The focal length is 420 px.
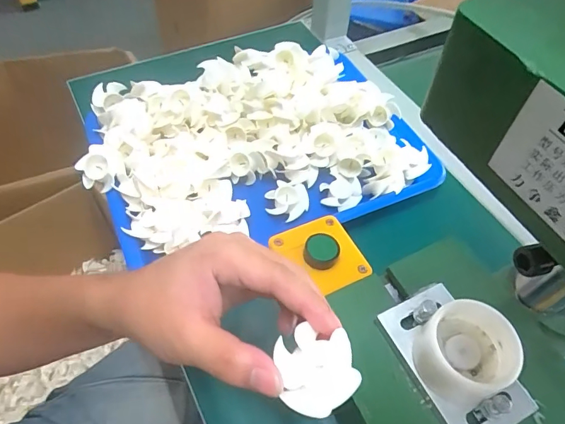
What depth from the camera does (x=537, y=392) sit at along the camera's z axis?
0.284 metres

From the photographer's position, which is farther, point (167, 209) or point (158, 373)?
point (158, 373)

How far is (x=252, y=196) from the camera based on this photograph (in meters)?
0.433

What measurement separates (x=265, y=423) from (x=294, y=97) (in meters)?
0.332

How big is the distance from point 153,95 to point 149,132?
4.3 cm

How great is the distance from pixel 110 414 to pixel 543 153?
49.6 cm

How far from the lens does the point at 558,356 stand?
305mm

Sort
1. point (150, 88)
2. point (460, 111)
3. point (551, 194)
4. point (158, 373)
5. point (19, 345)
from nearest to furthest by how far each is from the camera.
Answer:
1. point (551, 194)
2. point (460, 111)
3. point (19, 345)
4. point (150, 88)
5. point (158, 373)

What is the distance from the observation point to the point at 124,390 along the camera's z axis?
477 mm

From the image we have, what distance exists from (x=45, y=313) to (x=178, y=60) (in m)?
0.423

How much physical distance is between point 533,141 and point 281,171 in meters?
0.340

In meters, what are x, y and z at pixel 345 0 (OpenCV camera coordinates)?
(0.089, -0.297, 0.588)

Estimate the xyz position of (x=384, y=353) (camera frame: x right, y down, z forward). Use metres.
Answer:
(0.073, 0.101, 0.300)

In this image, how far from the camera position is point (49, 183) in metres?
0.832

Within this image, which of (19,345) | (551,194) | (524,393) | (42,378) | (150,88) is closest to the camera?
(551,194)

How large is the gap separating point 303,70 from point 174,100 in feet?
0.521

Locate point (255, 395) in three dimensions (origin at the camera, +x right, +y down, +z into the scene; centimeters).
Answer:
(-2.1, 14.2, 32.4)

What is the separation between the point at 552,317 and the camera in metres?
0.318

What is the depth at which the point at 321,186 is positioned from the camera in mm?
440

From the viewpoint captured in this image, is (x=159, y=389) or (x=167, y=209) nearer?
(x=167, y=209)

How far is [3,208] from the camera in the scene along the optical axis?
0.844 m

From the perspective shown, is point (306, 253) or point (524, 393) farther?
point (306, 253)

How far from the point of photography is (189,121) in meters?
0.437
